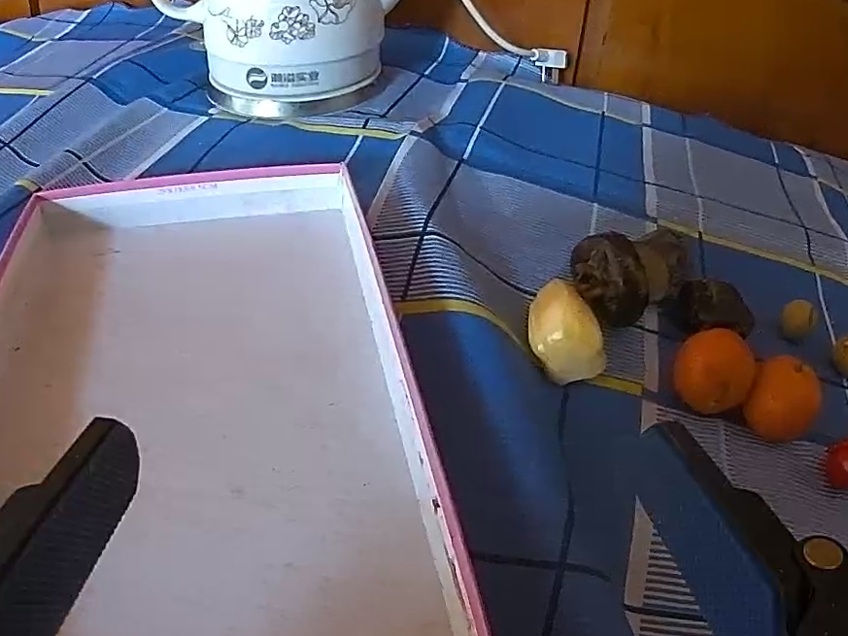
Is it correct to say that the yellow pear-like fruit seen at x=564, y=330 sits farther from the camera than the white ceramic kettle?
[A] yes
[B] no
B
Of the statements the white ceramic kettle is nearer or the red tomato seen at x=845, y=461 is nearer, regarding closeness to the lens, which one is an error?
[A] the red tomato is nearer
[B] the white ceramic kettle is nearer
B
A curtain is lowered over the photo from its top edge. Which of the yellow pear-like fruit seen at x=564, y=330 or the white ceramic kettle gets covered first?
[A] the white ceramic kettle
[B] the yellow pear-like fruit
A
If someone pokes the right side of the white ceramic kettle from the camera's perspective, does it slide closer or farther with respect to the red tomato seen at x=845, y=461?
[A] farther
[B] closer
A
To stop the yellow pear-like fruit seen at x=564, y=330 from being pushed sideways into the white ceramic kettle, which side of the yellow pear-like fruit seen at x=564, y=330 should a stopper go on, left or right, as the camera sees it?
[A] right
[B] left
B
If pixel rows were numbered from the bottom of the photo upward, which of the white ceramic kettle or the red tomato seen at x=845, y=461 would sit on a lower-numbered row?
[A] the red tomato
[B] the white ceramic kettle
A
